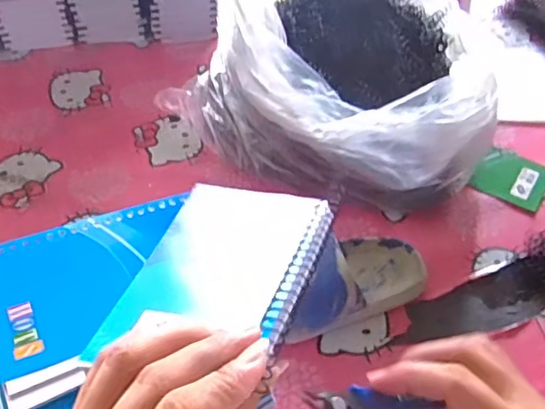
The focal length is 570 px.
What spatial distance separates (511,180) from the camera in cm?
64.3

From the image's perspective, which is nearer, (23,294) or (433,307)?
(23,294)

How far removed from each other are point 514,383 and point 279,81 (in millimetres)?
347

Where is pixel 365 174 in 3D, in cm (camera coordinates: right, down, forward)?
(9.1, -3.0, 55.6)

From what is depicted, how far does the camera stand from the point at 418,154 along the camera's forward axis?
0.539m

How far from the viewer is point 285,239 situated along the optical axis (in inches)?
11.47

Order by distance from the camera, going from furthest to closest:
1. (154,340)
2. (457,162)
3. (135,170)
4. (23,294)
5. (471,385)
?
1. (135,170)
2. (457,162)
3. (23,294)
4. (471,385)
5. (154,340)

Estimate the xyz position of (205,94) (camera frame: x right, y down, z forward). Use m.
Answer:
(-0.081, -0.133, 0.683)

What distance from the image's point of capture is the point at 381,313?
52.4 cm

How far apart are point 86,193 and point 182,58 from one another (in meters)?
0.264

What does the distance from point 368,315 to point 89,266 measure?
29.2cm

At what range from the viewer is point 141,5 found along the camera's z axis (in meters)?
0.765

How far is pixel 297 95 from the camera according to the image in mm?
525

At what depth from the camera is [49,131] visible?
0.673 m

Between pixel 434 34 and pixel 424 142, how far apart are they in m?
0.189

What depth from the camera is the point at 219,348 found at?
0.213 meters

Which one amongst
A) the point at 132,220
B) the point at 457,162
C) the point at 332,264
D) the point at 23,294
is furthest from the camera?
the point at 457,162

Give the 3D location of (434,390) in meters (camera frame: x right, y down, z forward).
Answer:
(0.075, 0.087, 0.262)

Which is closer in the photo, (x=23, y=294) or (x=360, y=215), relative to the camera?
(x=23, y=294)

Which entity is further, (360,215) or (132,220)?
(360,215)

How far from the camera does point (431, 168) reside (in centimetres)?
56.2

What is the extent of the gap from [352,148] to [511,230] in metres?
0.203

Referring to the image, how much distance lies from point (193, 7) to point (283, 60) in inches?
11.44
